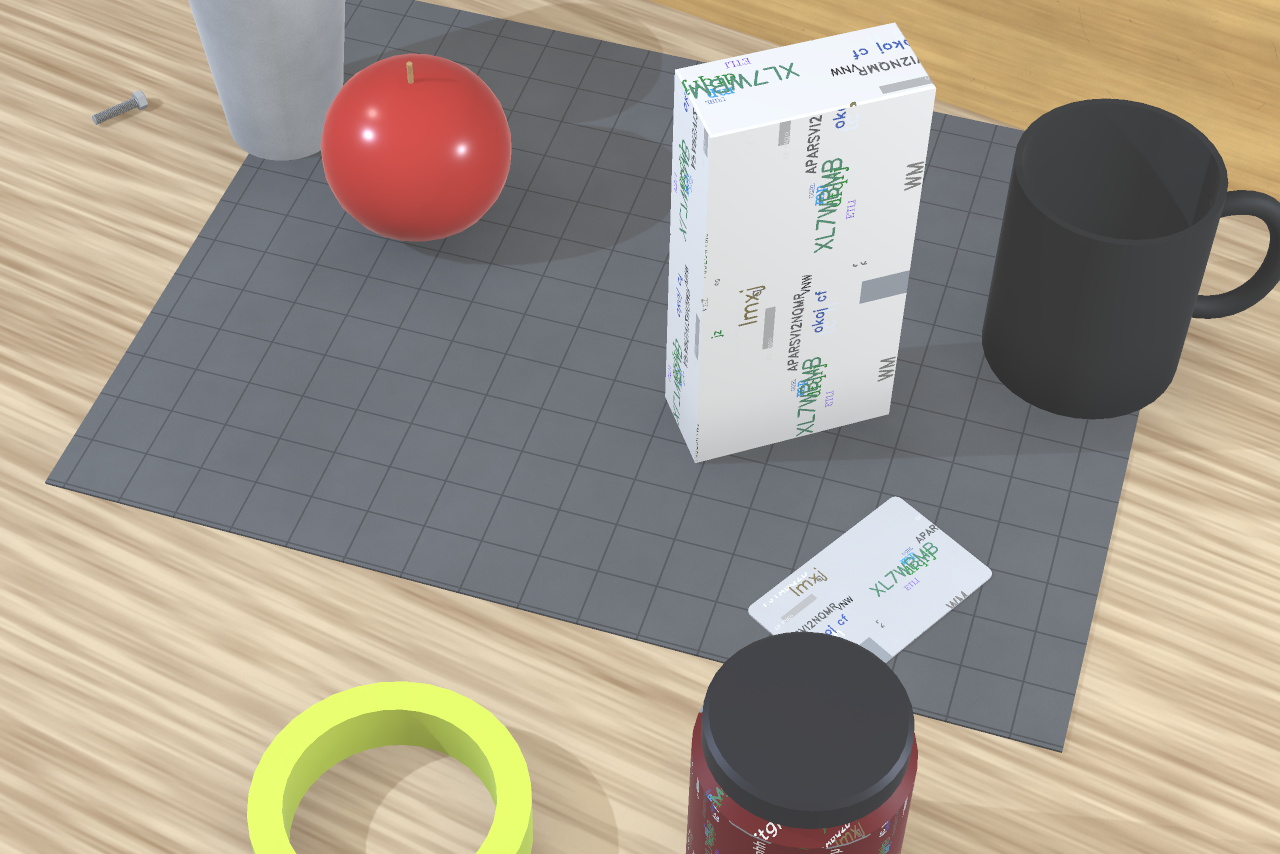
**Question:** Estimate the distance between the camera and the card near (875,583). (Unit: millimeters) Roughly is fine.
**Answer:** 900

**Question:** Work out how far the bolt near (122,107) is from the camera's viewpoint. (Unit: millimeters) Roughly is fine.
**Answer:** 1070

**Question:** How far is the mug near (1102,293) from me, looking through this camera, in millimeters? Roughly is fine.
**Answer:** 900

